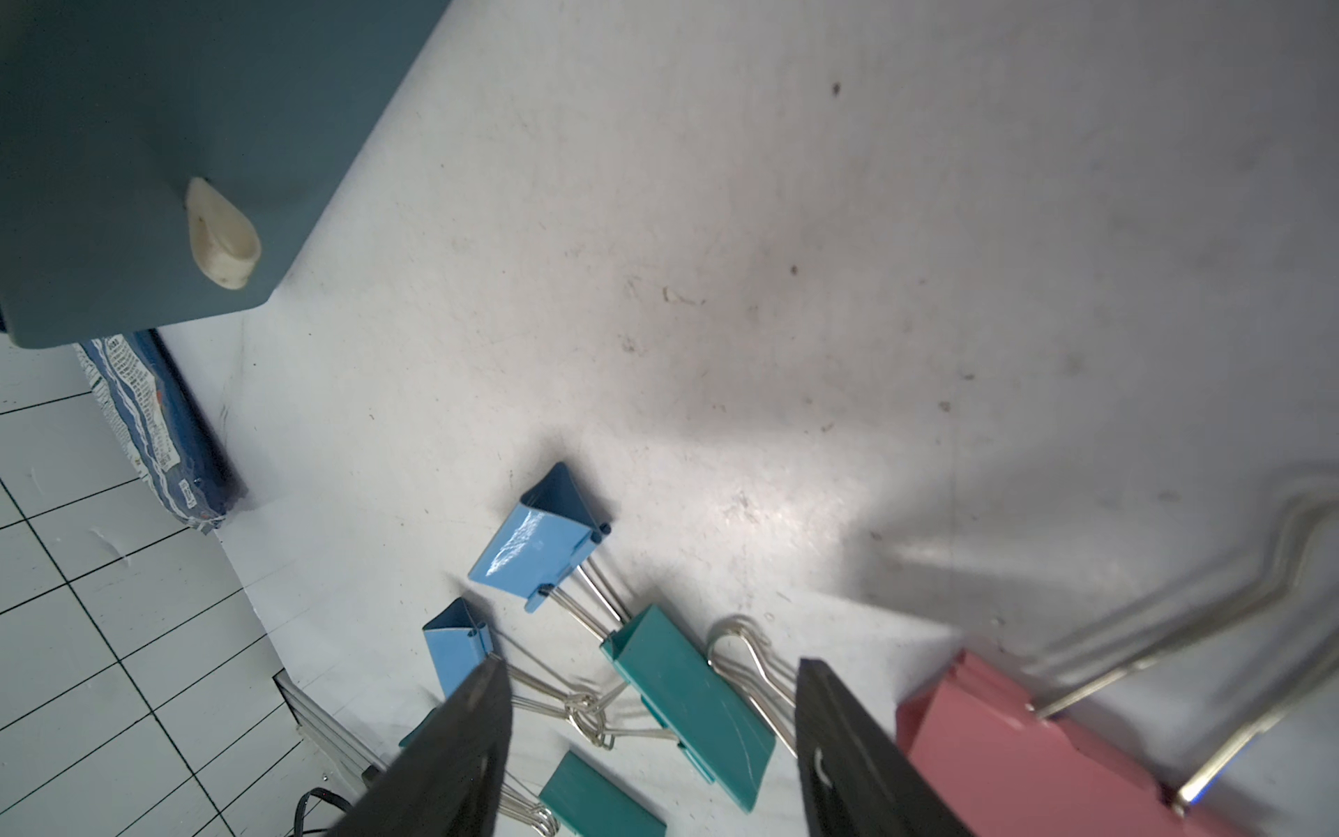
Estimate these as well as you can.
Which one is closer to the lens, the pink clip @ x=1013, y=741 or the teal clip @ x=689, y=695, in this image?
the pink clip
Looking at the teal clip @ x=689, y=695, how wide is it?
0.019 metres
